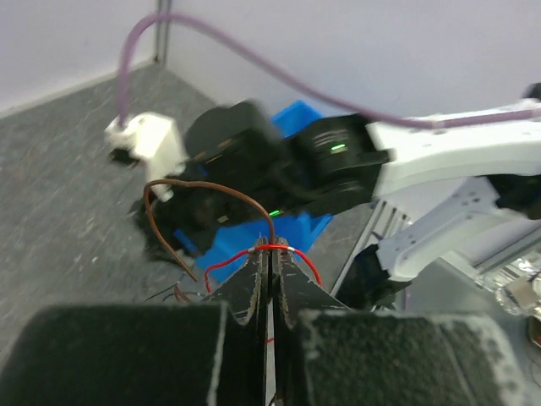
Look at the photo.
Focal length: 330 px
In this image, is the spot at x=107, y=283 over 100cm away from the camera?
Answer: No
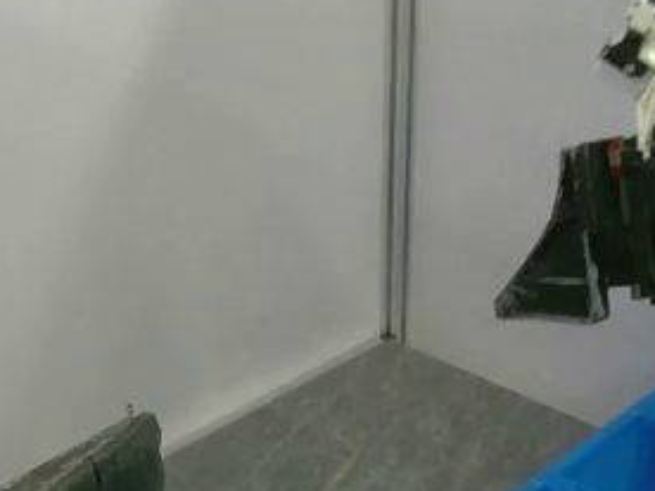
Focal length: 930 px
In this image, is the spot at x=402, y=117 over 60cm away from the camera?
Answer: Yes
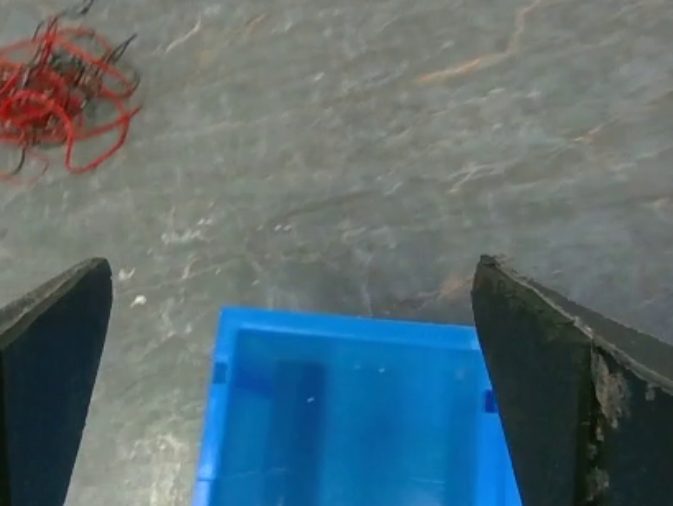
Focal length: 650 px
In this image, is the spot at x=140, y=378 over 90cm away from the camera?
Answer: No
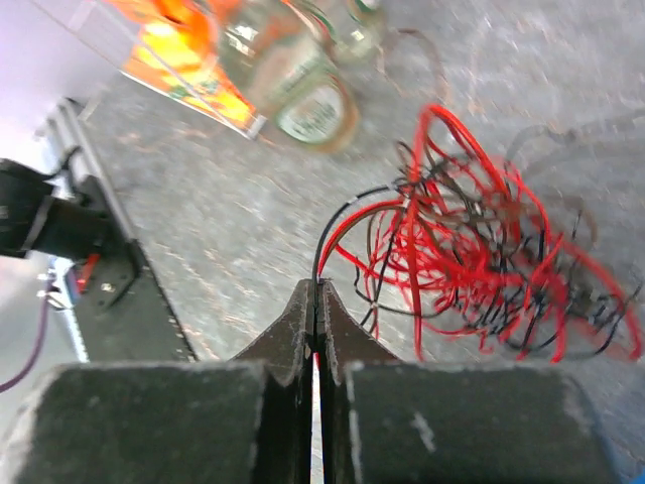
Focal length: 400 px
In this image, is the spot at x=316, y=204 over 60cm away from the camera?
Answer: No
